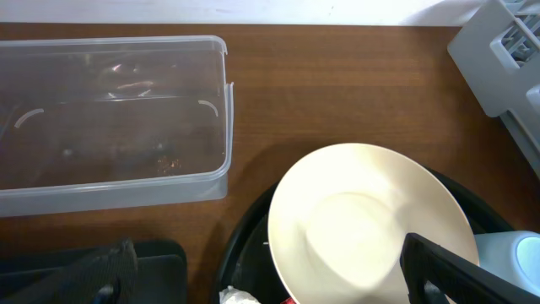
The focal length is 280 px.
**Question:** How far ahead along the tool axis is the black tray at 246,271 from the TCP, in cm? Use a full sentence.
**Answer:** Along the tool axis, the black tray at 246,271 sits beyond the tool tip by 13.9 cm.

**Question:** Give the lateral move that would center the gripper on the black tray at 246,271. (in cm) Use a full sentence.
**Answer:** Laterally, the black tray at 246,271 lies away from the gripper tips by 2.6 cm to the left.

